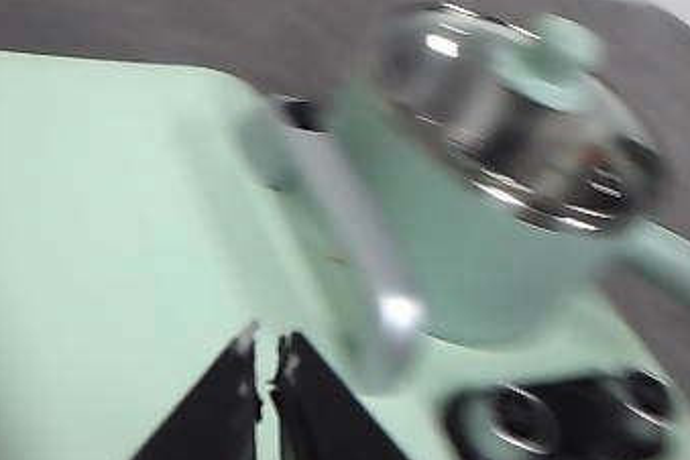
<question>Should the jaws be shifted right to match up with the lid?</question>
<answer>Yes.</answer>
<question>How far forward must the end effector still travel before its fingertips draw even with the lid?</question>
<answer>Approximately 297 millimetres.</answer>
